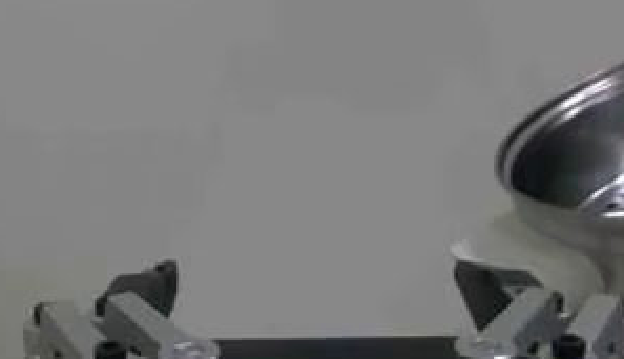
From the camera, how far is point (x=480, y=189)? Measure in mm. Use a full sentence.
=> Measured from the camera, point (x=480, y=189) is 657 mm away.
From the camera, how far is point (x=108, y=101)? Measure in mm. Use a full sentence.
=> Measured from the camera, point (x=108, y=101) is 609 mm away.
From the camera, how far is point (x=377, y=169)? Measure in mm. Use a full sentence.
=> Measured from the camera, point (x=377, y=169) is 643 mm away.
